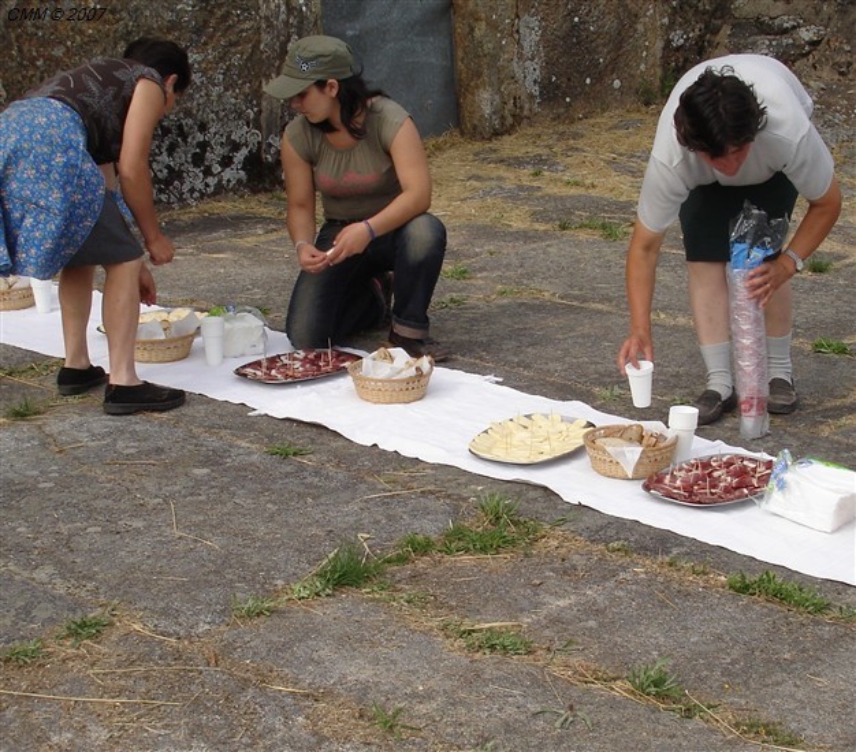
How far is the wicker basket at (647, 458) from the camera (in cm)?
398.2
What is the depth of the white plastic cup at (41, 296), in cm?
596.1
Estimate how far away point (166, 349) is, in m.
5.234
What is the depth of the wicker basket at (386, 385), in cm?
473.8
